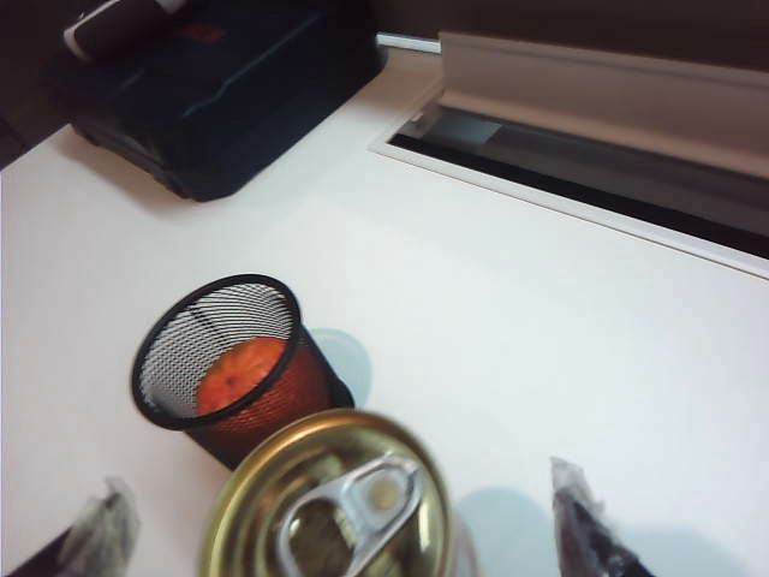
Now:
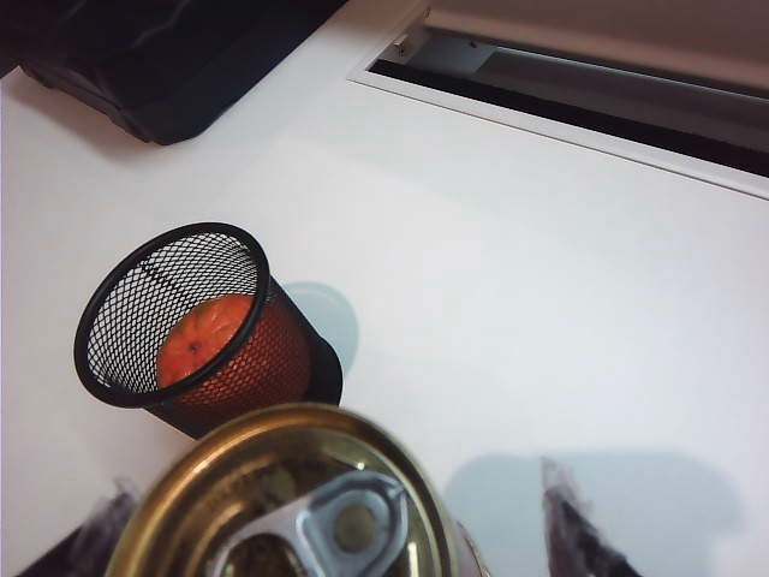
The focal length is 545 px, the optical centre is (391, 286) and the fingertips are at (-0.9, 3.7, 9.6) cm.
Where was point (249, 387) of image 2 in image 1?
[278, 418]
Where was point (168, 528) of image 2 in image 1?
[250, 494]
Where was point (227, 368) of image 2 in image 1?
[261, 400]
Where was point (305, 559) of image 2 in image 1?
[350, 514]
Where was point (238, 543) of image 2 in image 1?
[303, 503]
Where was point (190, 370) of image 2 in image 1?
[227, 401]
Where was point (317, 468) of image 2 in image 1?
[358, 455]
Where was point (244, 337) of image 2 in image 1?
[279, 372]
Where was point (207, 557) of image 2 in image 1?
[277, 517]
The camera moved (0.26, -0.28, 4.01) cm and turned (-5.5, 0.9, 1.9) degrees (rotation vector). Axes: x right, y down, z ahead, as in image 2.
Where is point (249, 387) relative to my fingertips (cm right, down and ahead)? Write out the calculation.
Match in image 1: (278, 418)
Lens distortion: small
Without the rotation = (278, 418) rotated by (5.5, -0.9, -1.9) degrees = (275, 368)
Shift in x = 275 − 249 = 26 px
Pixels from centre = 275 − 391 = -116 px
Depth = (focal length × move right − pixels from centre × move ahead) ÷ shift = (545 × 0.26 − (-116) × 4.01) ÷ 26 = (141.7 − (-465.16)) ÷ 26 = 606.86 ÷ 26 = 23.3 cm
Right of the camera = (x − centre x) × depth ÷ focal length = (249 − 391) × 23.3 ÷ 545 = -6.1 cm
Down from the camera = (y − centre y) × depth ÷ focal length = (387 − 286) × 23.3 ÷ 545 = 4.3 cm
From the fingertips = (right, down, depth) − fingertips = (-6.1, 4.3, 23.3) − (-0.9, 3.7, 9.6) = (-5.2, 0.6, 13.7) cm
Between the fingers? no
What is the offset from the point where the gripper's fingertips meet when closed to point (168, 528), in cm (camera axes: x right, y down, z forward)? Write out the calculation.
Match in image 1: (250, 494)
Lens distortion: small
Without the rotation = (250, 494) rotated by (5.5, -0.9, -1.9) degrees = (251, 441)
Shift in y = 441 − 528 = -87 px
Pixels from centre = 441 − 286 = 155 px
Depth = (focal length × move down − pixels from centre × move ahead) ÷ shift = (545 × (-0.28) − 155 × 4.01) ÷ (-87) = (-152.6 − 621.55) ÷ (-87) = -774.15 ÷ (-87) = 8.9 cm
Right of the camera = (x − centre x) × depth ÷ focal length = (168 − 391) × 8.9 ÷ 545 = -3.6 cm
Down from the camera = (y − centre y) × depth ÷ focal length = (528 − 286) × 8.9 ÷ 545 = 4.0 cm
From the fingertips = (right, down, depth) − fingertips = (-3.6, 4.0, 8.9) − (-0.9, 3.7, 9.6) = (-2.7, 0.3, -0.7) cm
Between the fingers? maybe
